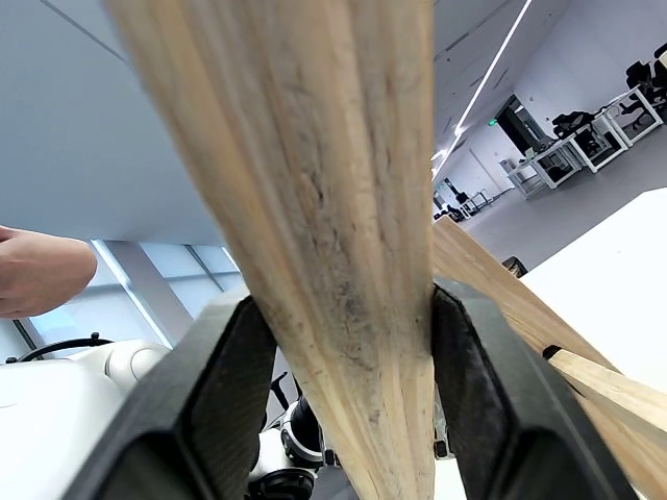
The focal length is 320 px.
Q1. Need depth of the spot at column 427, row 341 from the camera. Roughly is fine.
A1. From the viewpoint of this photo, the spot at column 427, row 341 is 85 mm away.

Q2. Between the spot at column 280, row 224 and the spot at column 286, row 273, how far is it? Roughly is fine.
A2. From the spot at column 286, row 273 to the spot at column 280, row 224 it is 11 mm.

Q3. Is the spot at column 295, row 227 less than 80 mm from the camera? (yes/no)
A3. yes

